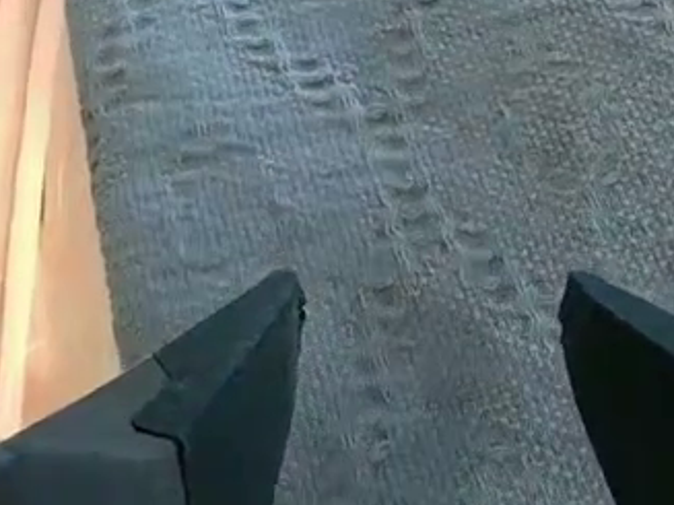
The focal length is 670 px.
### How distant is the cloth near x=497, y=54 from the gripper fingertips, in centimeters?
about 6.5 cm

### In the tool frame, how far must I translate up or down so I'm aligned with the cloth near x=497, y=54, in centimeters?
3.3 cm up

